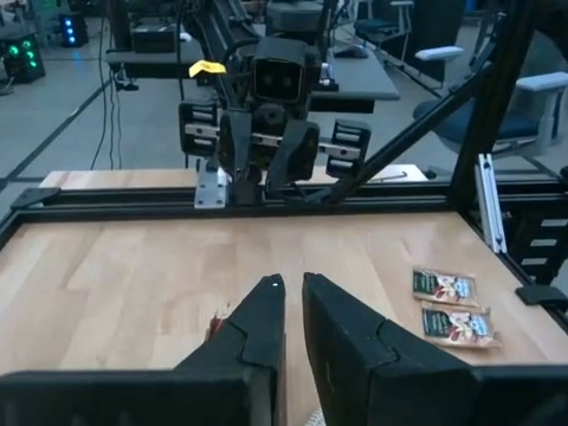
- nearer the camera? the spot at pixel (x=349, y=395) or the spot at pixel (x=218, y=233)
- The spot at pixel (x=349, y=395).
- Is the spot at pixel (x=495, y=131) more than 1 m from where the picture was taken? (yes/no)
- No.
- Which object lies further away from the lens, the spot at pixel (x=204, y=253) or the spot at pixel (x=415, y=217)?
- The spot at pixel (x=415, y=217).
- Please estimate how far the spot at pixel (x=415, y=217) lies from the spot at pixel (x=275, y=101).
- About 0.380 m.
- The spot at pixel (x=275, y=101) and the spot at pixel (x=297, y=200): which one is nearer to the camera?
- The spot at pixel (x=275, y=101).
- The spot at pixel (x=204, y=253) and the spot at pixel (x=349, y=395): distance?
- About 0.485 m.
